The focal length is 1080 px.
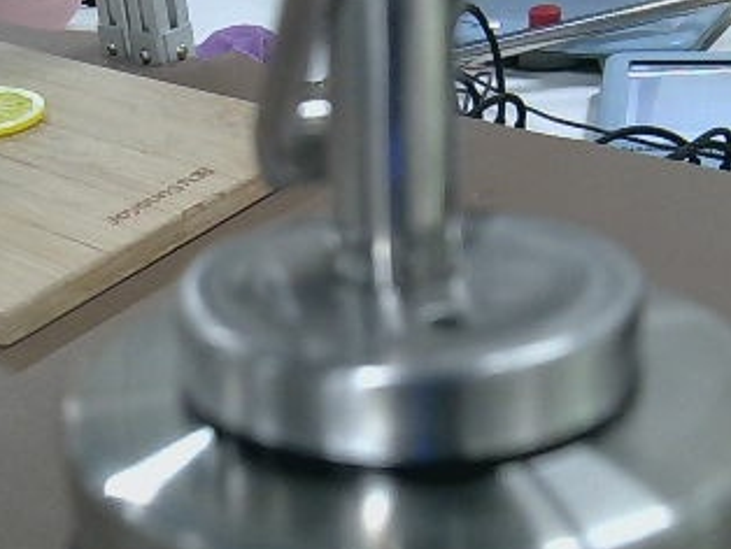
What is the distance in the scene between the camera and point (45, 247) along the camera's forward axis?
1.629 ft

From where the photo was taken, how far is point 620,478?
229 mm

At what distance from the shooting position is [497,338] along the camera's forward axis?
209 mm

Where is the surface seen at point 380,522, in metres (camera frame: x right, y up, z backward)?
(0.003, -0.043, -0.185)

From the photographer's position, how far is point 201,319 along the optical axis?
211mm

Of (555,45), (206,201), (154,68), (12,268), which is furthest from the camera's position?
(555,45)

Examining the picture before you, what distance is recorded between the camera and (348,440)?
0.19 metres

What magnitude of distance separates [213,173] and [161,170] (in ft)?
0.09

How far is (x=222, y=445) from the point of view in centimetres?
20.4

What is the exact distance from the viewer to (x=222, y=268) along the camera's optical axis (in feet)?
0.77

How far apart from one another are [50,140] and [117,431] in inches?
16.21

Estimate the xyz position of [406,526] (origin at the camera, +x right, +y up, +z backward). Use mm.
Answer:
(7, -44, -185)

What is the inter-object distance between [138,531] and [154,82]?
524mm

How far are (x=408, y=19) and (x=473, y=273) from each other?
70 mm

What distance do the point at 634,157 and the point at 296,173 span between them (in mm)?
312

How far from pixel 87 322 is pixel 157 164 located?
0.428ft

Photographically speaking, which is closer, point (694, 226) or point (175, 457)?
point (175, 457)

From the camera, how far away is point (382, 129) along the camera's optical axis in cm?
19.3

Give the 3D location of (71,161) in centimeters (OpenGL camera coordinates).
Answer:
(-16.0, 6.2, -58.3)

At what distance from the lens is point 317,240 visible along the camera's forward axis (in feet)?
0.80

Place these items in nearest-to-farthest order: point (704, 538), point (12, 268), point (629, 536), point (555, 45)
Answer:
point (629, 536), point (704, 538), point (12, 268), point (555, 45)

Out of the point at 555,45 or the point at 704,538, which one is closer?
the point at 704,538

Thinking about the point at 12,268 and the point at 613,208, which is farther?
the point at 613,208
